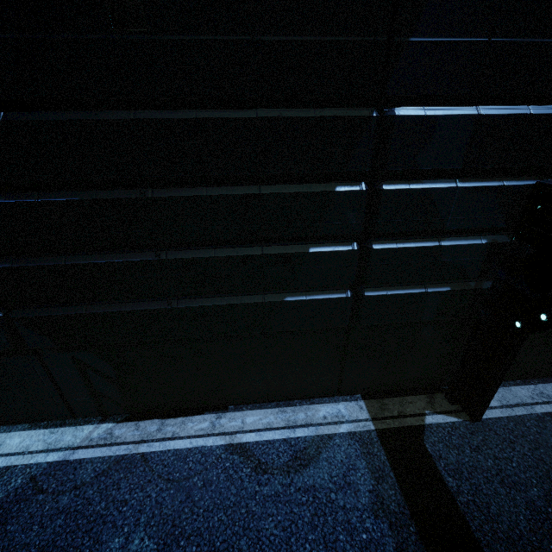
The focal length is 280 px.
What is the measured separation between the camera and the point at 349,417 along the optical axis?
6160mm

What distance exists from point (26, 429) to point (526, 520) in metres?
9.71

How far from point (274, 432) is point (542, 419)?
5.90m

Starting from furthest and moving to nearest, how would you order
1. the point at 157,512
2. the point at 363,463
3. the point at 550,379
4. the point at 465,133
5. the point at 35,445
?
the point at 550,379 → the point at 35,445 → the point at 363,463 → the point at 157,512 → the point at 465,133

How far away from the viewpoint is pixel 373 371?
6316 millimetres

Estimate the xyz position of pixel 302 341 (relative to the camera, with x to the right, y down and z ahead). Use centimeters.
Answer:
(54, 136, 568)

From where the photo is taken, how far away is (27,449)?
5648mm

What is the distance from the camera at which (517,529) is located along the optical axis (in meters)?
4.45

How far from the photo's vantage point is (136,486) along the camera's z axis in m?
5.05

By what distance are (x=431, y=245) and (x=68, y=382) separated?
742 cm

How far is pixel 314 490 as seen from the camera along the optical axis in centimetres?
496

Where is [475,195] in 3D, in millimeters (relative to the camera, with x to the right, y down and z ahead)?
(3080, -1244, 4258)

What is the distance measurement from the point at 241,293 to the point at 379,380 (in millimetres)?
4047

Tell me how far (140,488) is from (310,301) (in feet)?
15.1

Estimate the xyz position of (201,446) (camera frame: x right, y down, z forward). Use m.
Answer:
(-1.53, 3.49, 5.66)

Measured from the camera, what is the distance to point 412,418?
241 inches

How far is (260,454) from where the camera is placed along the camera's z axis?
551 centimetres

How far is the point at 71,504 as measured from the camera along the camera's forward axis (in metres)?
4.82

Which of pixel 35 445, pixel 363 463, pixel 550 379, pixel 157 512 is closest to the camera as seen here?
pixel 157 512

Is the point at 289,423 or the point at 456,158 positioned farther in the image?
the point at 289,423

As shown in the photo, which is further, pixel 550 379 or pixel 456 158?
pixel 550 379

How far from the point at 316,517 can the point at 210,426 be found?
2663 millimetres

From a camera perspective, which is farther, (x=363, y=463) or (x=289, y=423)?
(x=289, y=423)
